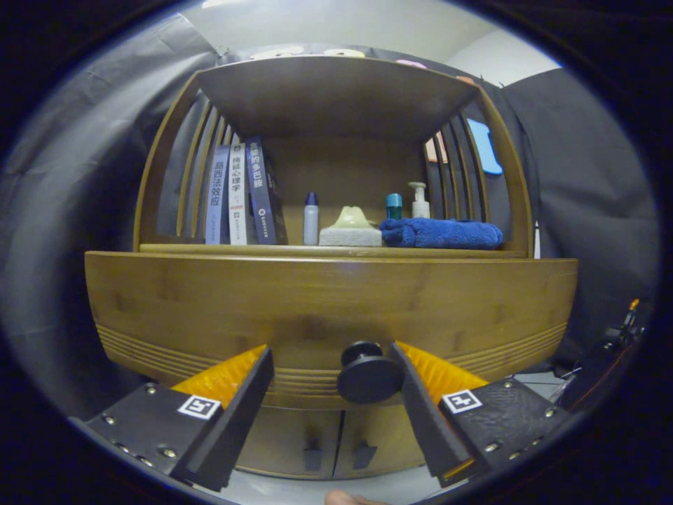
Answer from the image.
Is it the pale sponge-like block at (351, 229) or the small bottle at (311, 219) that's farther from the camera? Reply in plain English.
Answer:
Comparing how far the pale sponge-like block at (351, 229) and the small bottle at (311, 219) are from the camera, the farther is the small bottle.
Which one is less deep in the scene, the teal-capped bottle at (394, 206) or the folded blue towel at (441, 233)? Reply in plain English.
Answer:
Of the teal-capped bottle at (394, 206) and the folded blue towel at (441, 233), the lower depth value goes to the folded blue towel.
Point (479, 254) vs the shelf roof at (331, 98), which is nearer the lens? Reply in plain English.
Answer:
When point (479, 254) and the shelf roof at (331, 98) are compared by distance to the camera, the closer is point (479, 254).
